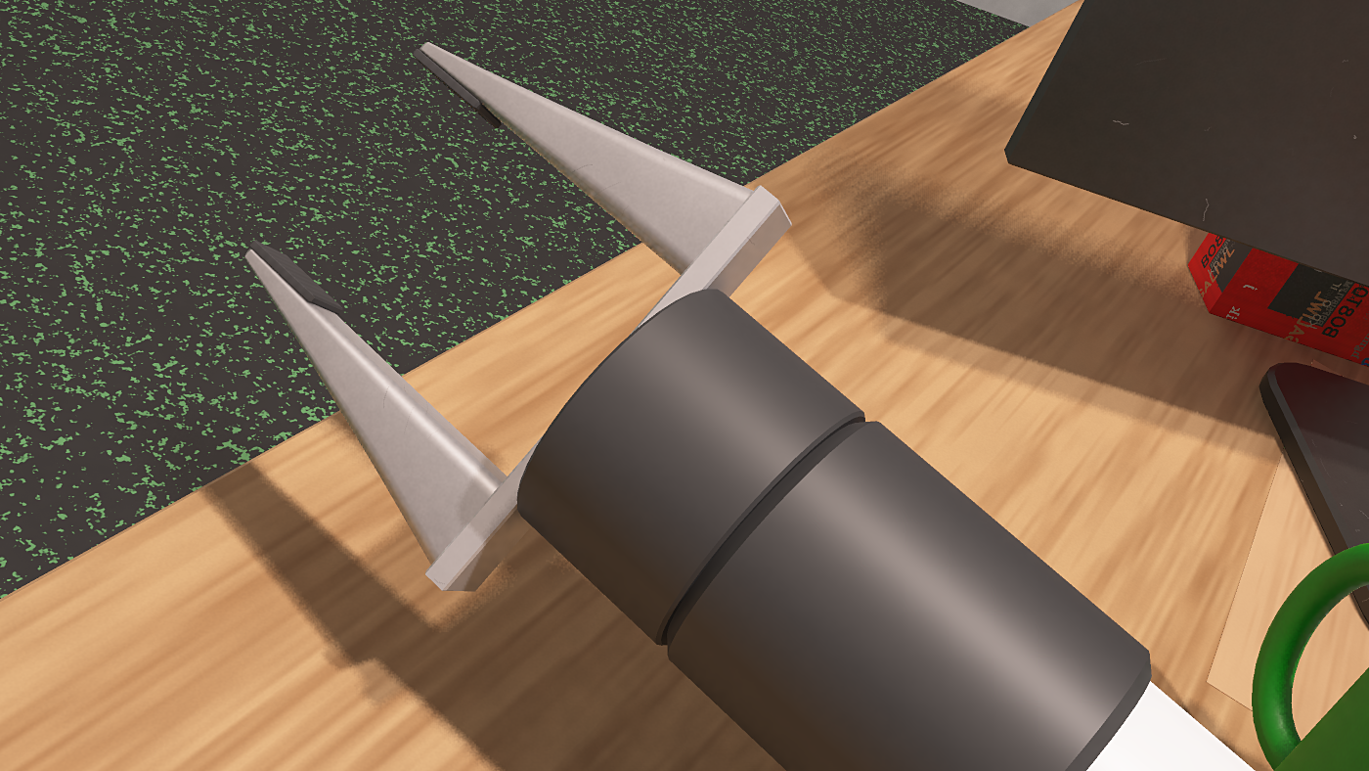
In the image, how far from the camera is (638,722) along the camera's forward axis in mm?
351

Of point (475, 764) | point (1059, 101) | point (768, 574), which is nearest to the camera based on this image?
point (768, 574)

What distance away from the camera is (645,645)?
14.61 inches

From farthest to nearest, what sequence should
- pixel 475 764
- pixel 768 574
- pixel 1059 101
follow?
pixel 1059 101
pixel 475 764
pixel 768 574

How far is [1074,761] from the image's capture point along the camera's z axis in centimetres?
25.1

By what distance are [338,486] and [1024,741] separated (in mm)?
196

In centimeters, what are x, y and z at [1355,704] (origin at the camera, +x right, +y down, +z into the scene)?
(14.9, 7.1, 32.8)

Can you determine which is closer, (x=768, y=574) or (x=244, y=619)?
(x=768, y=574)

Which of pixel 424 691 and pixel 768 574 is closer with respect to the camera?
pixel 768 574

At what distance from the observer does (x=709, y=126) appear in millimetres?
2597

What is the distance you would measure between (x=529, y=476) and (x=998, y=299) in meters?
0.336

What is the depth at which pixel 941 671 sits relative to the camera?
25.6cm

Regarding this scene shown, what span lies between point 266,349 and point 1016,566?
61.72 inches

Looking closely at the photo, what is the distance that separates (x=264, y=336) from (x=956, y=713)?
160.0cm

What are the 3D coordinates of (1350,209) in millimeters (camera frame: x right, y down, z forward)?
(210, -55, 465)

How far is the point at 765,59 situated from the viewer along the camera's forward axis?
2915mm

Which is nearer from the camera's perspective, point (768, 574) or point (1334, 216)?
point (768, 574)

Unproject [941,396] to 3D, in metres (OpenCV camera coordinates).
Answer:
(0.089, 0.004, 0.510)

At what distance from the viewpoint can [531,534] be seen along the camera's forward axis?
1.273 ft

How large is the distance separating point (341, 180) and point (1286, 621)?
6.014 ft

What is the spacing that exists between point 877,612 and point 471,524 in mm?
88

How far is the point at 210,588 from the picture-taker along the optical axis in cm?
33.8

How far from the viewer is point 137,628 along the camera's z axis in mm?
323
